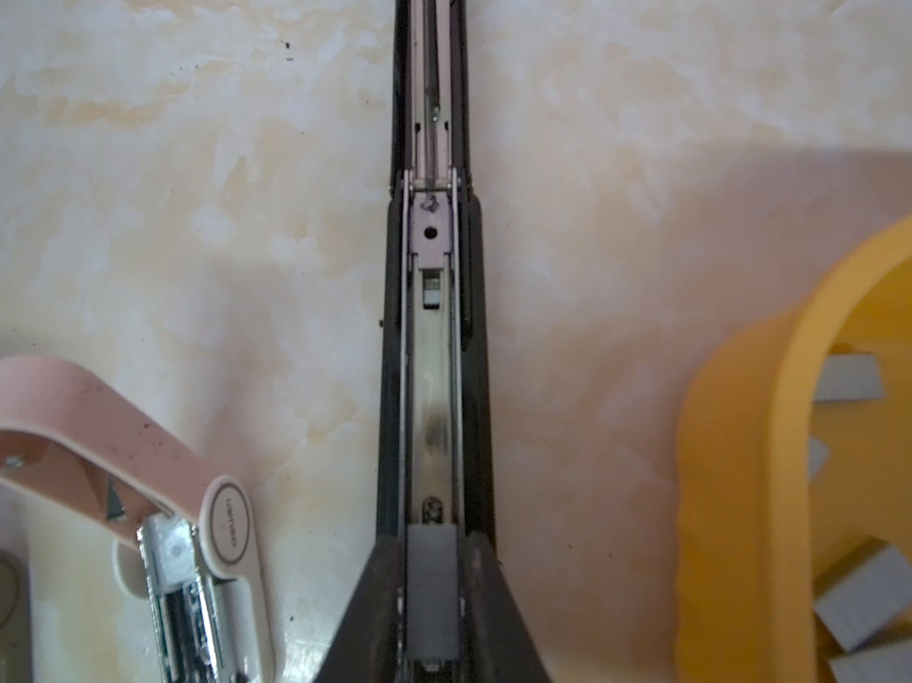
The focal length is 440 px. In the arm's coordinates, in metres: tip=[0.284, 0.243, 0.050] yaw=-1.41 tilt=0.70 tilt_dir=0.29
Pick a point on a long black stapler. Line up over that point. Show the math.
Long black stapler: at (432, 337)
Where the gripper would land: (423, 560)
Gap right in the image ≈ 0.002 m
Gap up in the image ≈ 0.047 m
Image right, in the arm's axes = (cos(yaw), sin(yaw)) = (cos(-1.41), sin(-1.41)) = (0.160, -0.987)
Image up, in the arm's axes = (-sin(yaw), cos(yaw)) = (0.987, 0.160)
Move = gap right × image right + gap up × image up = 0.002 × (0.160, -0.987) + 0.047 × (0.987, 0.160) = (0.047, 0.006) m
Target = tip + move = (0.284, 0.243) + (0.047, 0.006) = (0.331, 0.249) m
Distance to move = √(0.047² + 0.006²) = 0.047 m
Already lined up (within 0.02 m)? 0.047 ≥ 0.02, so no
